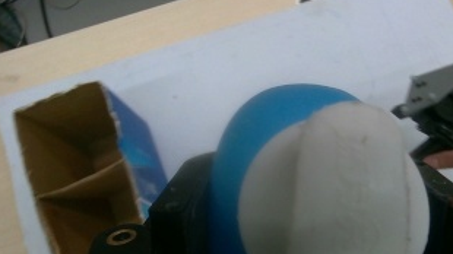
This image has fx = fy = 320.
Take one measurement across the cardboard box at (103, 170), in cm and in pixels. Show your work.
Physical span: about 16.0 cm
Opposite edges: (34, 195), (155, 152)
Span in the image = sqrt((155 - 34)^2 + (195 - 152)^2) = 128 px
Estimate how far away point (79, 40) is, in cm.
54.0
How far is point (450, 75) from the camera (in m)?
0.327
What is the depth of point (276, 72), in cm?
53.5
